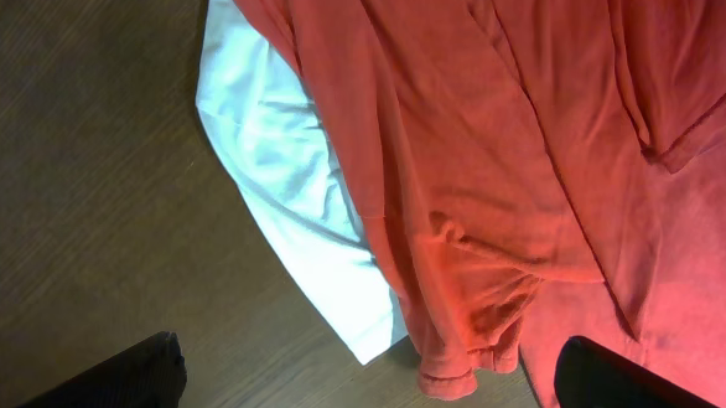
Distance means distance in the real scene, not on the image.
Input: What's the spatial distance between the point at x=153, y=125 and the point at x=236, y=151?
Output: 2.5 inches
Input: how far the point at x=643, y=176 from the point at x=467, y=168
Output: 4.6 inches
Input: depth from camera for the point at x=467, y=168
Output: 10.2 inches
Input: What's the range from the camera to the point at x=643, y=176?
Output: 10.2 inches
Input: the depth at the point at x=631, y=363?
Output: 3.0 inches
